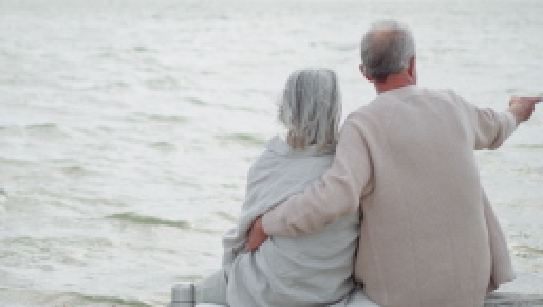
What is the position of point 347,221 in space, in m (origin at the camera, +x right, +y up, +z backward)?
(0.36, -0.32, -4.85)

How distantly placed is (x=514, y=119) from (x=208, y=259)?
5.13 m

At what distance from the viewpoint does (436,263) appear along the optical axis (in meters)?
4.93

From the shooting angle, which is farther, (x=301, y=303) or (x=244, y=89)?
(x=244, y=89)

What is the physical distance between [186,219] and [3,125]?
862cm

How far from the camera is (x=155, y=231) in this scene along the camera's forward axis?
429 inches

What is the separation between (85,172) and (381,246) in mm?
9907

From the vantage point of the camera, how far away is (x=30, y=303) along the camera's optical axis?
8185mm

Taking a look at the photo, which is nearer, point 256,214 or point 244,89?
point 256,214

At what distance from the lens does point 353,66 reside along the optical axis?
1598 inches

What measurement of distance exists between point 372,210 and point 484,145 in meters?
0.78

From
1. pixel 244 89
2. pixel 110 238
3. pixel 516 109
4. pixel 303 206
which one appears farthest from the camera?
pixel 244 89

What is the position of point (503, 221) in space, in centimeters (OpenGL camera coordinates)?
(261, -76, -1165)

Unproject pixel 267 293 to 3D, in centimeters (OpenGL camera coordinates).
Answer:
(-2, -68, -494)

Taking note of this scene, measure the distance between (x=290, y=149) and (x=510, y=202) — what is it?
8478 mm

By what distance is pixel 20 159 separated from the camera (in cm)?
1505

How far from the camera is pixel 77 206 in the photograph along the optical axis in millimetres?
12037

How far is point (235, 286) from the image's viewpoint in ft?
16.6

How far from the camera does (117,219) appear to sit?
11411 millimetres

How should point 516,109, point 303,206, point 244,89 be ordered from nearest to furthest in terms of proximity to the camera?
point 303,206
point 516,109
point 244,89

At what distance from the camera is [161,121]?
20723 mm

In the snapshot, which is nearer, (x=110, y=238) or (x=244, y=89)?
(x=110, y=238)

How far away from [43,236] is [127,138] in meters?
7.66
